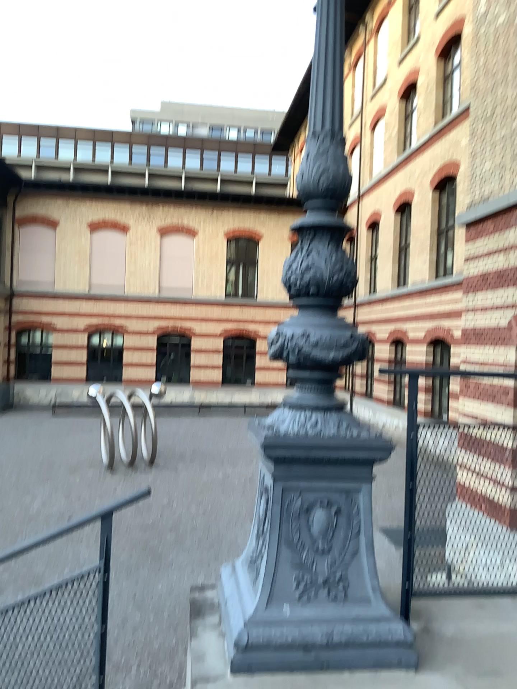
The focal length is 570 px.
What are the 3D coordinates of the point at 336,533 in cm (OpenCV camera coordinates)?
(28, 69, 201)

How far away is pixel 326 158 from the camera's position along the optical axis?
2.15m

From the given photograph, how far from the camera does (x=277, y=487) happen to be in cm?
204

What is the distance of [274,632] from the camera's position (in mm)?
1866

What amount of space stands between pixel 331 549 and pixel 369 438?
0.41 m

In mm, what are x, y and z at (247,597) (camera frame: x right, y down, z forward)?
(-34, 907, 1990)

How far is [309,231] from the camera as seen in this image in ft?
7.03

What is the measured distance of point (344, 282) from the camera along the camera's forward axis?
211cm

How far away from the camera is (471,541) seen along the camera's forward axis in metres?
2.27

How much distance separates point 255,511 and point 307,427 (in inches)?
18.3

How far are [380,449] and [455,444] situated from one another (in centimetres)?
44

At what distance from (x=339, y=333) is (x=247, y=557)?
3.00ft

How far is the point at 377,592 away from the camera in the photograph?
2268 mm

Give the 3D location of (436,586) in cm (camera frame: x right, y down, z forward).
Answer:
(71, 100, 228)

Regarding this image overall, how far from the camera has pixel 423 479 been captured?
2.25 metres

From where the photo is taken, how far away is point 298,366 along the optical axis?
6.80 feet
